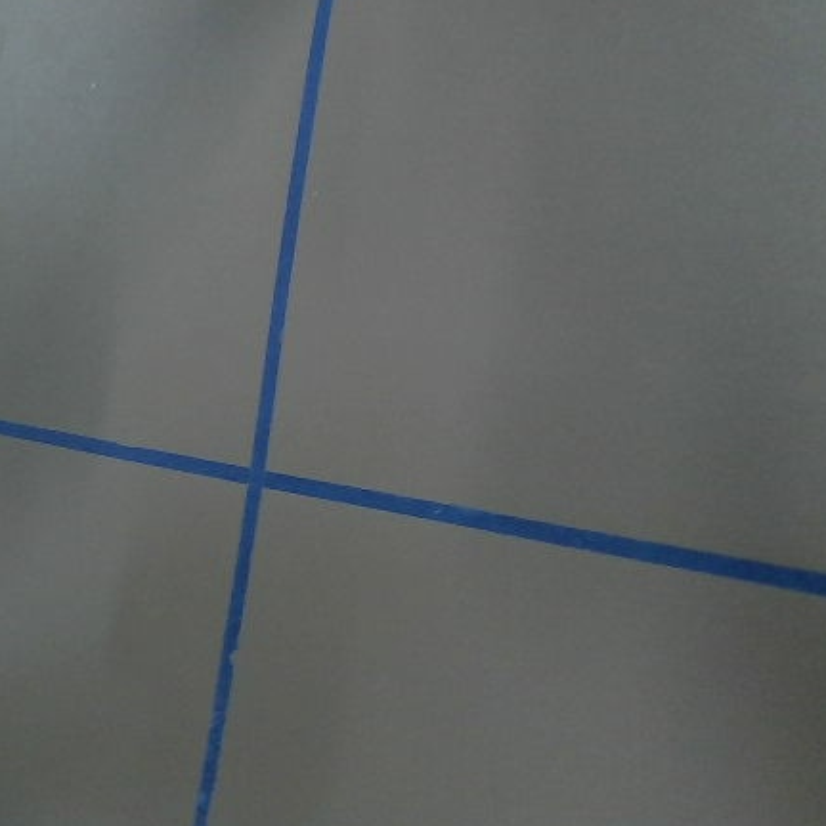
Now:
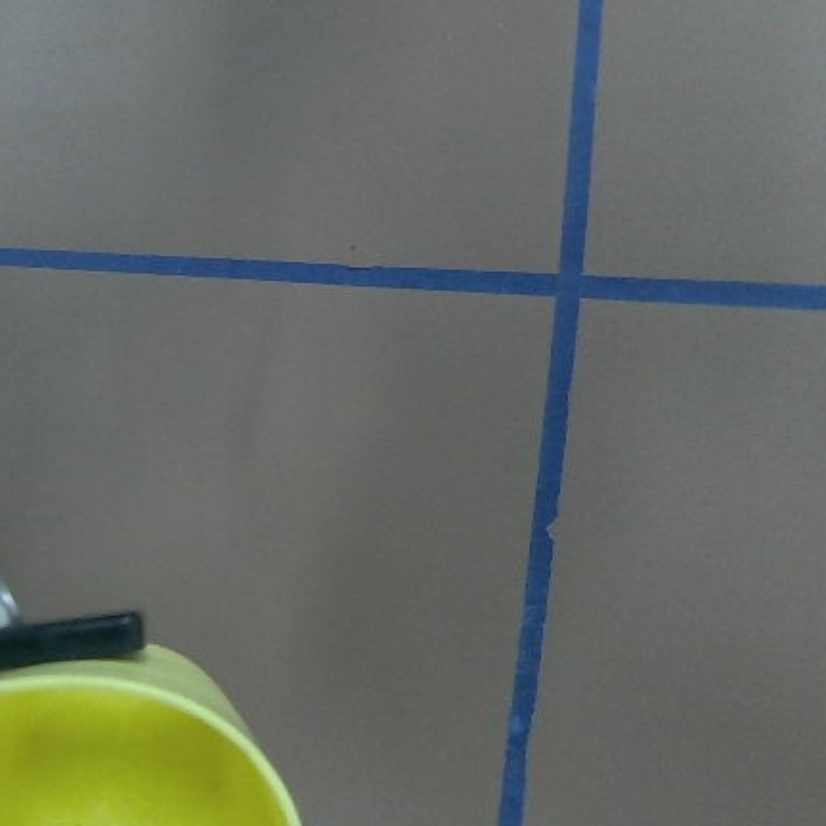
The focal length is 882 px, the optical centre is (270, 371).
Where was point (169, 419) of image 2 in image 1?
[0, 546]
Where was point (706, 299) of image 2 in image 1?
[339, 498]
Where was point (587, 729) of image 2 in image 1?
[242, 806]
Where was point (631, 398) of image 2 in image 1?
[288, 566]
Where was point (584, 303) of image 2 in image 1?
[264, 491]
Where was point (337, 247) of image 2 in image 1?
[115, 429]
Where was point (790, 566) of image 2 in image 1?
[373, 702]
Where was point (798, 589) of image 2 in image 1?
[377, 719]
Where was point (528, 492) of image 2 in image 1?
[219, 628]
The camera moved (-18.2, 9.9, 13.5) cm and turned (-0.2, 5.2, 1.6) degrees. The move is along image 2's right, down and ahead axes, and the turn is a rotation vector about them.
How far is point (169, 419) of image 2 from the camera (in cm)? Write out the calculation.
Same point in image 1: (0, 546)
Lens distortion: small
With the camera's turn undone = (0, 546) rotated by (0.2, -5.2, -1.6) degrees = (-85, 557)
Parallax in x = -85 - 169 = -254 px
Pixels from centre = -85 - 270 = -355 px
Depth = (focal length * move right - pixels from centre * move ahead) / parallax = (882 * (-18.2) - (-355) * 13.5) / (-254) = (-16052.4 - (-4792.5)) / (-254) = -11259.9 / (-254) = 44.3 cm
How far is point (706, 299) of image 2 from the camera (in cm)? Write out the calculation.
Same point in image 1: (339, 498)
Lens distortion: small
With the camera's turn undone = (339, 498) rotated by (0.2, -5.2, -1.6) degrees = (262, 494)
Parallax in x = 262 - 706 = -444 px
Pixels from centre = 262 - 270 = -8 px
Depth = (focal length * move right - pixels from centre * move ahead) / parallax = (882 * (-18.2) - (-8) * 13.5) / (-444) = (-16052.4 - (-108)) / (-444) = -15944.4 / (-444) = 35.9 cm
